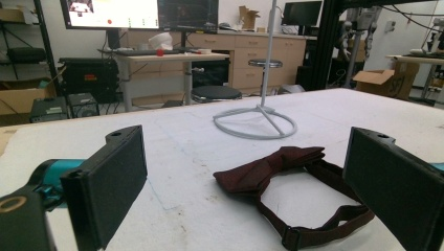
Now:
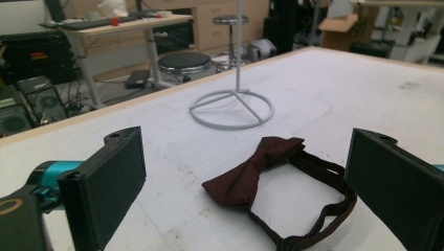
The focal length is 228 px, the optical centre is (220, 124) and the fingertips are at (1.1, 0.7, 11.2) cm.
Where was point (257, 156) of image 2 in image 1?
[273, 156]
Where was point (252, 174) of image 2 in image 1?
[266, 168]
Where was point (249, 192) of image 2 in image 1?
[260, 181]
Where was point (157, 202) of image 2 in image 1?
[167, 183]
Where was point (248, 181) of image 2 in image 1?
[260, 173]
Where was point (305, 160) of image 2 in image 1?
[323, 168]
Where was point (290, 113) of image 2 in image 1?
[313, 133]
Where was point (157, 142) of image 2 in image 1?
[177, 139]
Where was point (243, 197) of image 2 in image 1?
[253, 184]
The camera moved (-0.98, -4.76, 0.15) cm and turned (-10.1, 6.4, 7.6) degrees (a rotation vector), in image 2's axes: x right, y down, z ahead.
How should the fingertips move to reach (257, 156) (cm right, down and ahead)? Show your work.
Same point in image 1: (273, 156)
Lens distortion: small
Corrected for the turn = (273, 156) rotated by (10.1, -6.4, -7.6) degrees = (247, 110)
Shift in y = 110 − 156 = -46 px
Pixels from centre = 110 − 124 = -14 px
Depth = (focal length × move down − pixels from centre × move ahead) / shift = (228 × (-4.76) − (-14) × 0.15) / (-46) = (-1085.28 − (-2.1)) / (-46) = -1083.18 / (-46) = 23.5 cm
Right of the camera = (x − centre x) × depth / focal length = (257 − 220) × 23.5 / 228 = 3.8 cm
Down from the camera = (y − centre y) × depth / focal length = (156 − 124) × 23.5 / 228 = 3.3 cm
From the fingertips = (right, down, depth) − fingertips = (3.8, 3.3, 23.5) − (1.1, 0.7, 11.2) = (2.7, 2.6, 12.3) cm
Would the fingertips close on that exact spot? no
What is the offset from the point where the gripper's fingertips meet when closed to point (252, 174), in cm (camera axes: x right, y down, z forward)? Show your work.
Same point in image 1: (266, 168)
Lens distortion: small
Corrected for the turn = (266, 168) rotated by (10.1, -6.4, -7.6) degrees = (242, 122)
Shift in y = 122 − 174 = -52 px
Pixels from centre = 122 − 124 = -2 px
Depth = (focal length × move down − pixels from centre × move ahead) / shift = (228 × (-4.76) − (-2) × 0.15) / (-52) = (-1085.28 − (-0.3)) / (-52) = -1084.98 / (-52) = 20.9 cm
Right of the camera = (x − centre x) × depth / focal length = (252 − 220) × 20.9 / 228 = 2.9 cm
Down from the camera = (y − centre y) × depth / focal length = (174 − 124) × 20.9 / 228 = 4.6 cm
From the fingertips = (right, down, depth) − fingertips = (2.9, 4.6, 20.9) − (1.1, 0.7, 11.2) = (1.8, 3.9, 9.7) cm
Would the fingertips close on that exact spot? no
